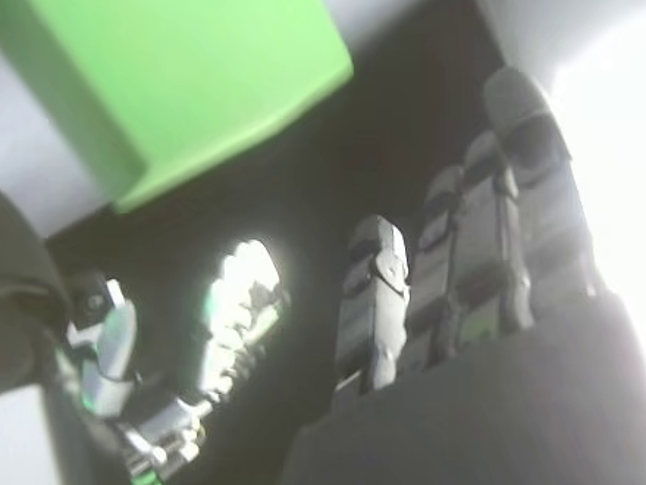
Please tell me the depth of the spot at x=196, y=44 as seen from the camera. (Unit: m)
roughly 0.108 metres
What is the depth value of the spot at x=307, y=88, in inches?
roughly 4.7 inches
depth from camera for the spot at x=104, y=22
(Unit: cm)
roughly 10.2 centimetres
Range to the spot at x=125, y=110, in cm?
roughly 10.1 centimetres
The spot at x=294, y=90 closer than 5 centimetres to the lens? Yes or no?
no
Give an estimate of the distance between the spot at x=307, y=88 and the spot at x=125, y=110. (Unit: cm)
roughly 3.9 centimetres
